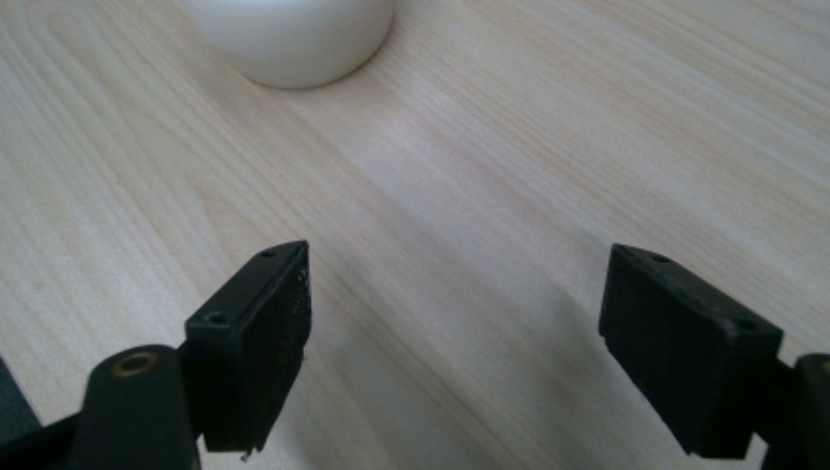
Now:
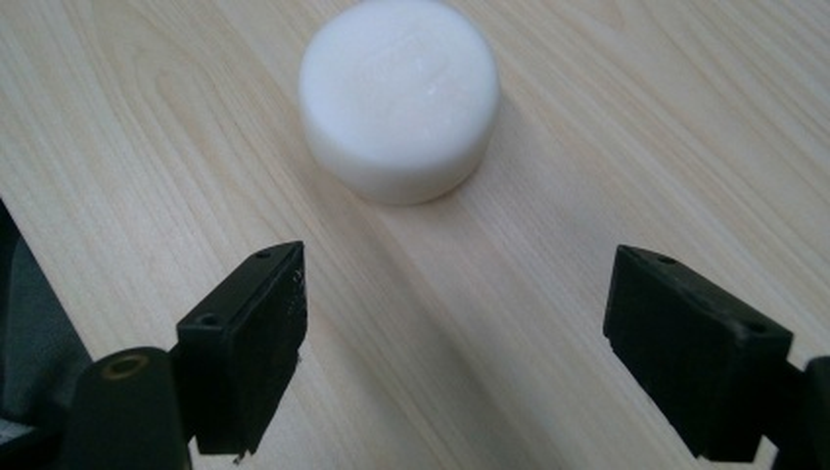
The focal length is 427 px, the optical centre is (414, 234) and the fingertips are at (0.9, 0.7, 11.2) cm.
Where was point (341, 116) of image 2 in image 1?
out of view
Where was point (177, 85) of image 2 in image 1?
[71, 22]
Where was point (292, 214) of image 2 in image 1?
[194, 117]
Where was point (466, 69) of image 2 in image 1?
out of view
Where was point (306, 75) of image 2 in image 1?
out of view
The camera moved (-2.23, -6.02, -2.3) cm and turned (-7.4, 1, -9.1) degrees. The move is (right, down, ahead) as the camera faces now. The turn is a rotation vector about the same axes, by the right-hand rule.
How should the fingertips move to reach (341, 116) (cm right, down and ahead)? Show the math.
Match in image 1: out of view, so can't triangulate
Depth by eye: about 12.6 cm
Right of the camera = (x - centre x) * depth / focal length = (341 - 414) * 12.6 / 427 = -2.2 cm
Down from the camera = (y - centre y) * depth / focal length = (116 - 234) * 12.6 / 427 = -3.5 cm
Offset = (right, down, depth) - fingertips = (-2.2, -3.5, 12.6) - (0.9, 0.7, 11.2) = (-3.1, -4.2, 1.4) cm
Would closing now pinch that exact spot? no
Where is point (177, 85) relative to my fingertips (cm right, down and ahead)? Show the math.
Match in image 1: (71, 22)
Lens distortion: small
With the camera's turn undone = (71, 22) rotated by (7.4, -1, 9.1) degrees = (74, -115)
Shift in y = -115 - 85 = -200 px
Pixels from centre = -115 - 234 = -349 px
Depth = (focal length * move down - pixels from centre * move ahead) / shift = (427 * (-6.02) - (-349) * (-2.3)) / (-200) = (-2570.54 - 802.7) / (-200) = -3373.24 / (-200) = 16.9 cm
Right of the camera: about -9.5 cm
Down from the camera: about -6.0 cm
Offset = (right, down, depth) - fingertips = (-9.5, -6.0, 16.9) - (0.9, 0.7, 11.2) = (-10.4, -6.7, 5.7) cm
Would closing now pinch that exact spot? no
